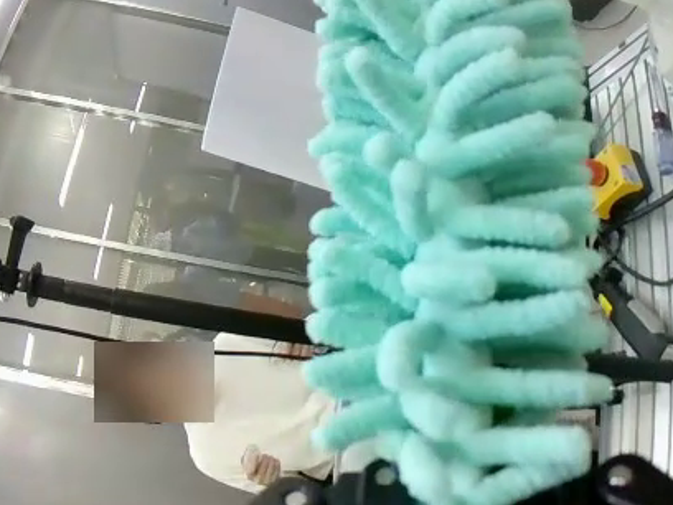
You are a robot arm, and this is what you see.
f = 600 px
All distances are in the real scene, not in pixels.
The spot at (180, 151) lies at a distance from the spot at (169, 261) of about 0.5 metres.
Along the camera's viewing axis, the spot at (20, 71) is 2.4 metres out.
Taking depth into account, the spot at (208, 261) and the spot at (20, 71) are 1.2 metres apart.
